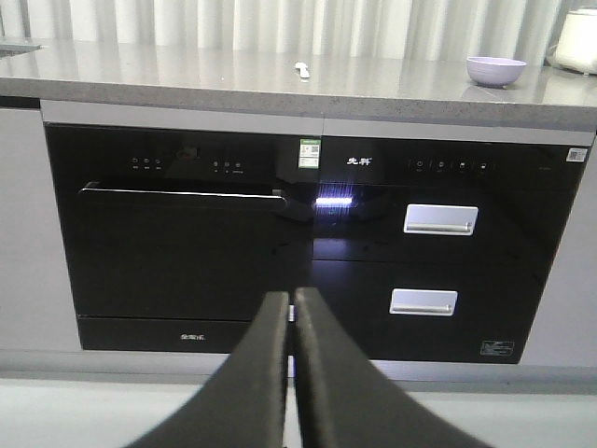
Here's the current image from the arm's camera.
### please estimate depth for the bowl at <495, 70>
1061 millimetres

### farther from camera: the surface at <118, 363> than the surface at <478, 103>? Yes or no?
yes

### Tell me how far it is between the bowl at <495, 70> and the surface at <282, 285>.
712 millimetres

